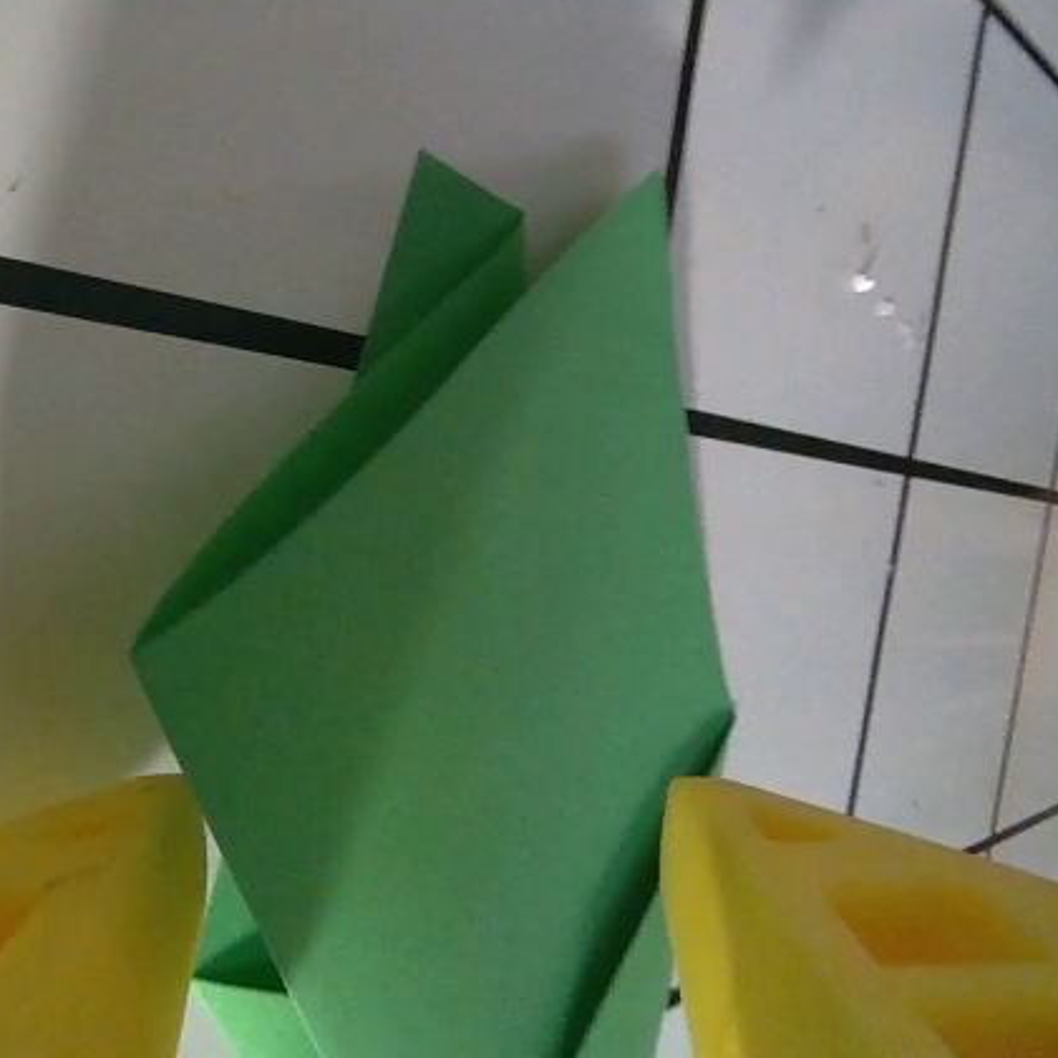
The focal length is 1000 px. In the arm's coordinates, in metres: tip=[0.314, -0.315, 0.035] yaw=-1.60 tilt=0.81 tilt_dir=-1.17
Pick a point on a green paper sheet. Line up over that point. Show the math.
Green paper sheet: pixel (432, 668)
Spot straight below the gripper: (342, 776)
Error right in the picture ≈ 0.014 m
Error up in the picture ≈ 0.008 m
Picture right, in the arm's axes = (cos(yaw), sin(yaw)) = (cos(-1.60), sin(-1.60)) = (-0.029, -1.000)
Picture up, in the arm's axes = (-sin(yaw), cos(yaw)) = (1.000, -0.029)
Move = error right · picture right + error up · picture up = 0.014 · (-0.029, -1.000) + 0.008 · (1.000, -0.029) = (0.008, -0.014) m
Target = tip + move = (0.314, -0.315) + (0.008, -0.014) = (0.322, -0.329) m
Length of the move = √(0.008² + (-0.014)²) = 0.016 m
Lined up to begin with (within 0.02 m)? 0.016 < 0.02, so yes
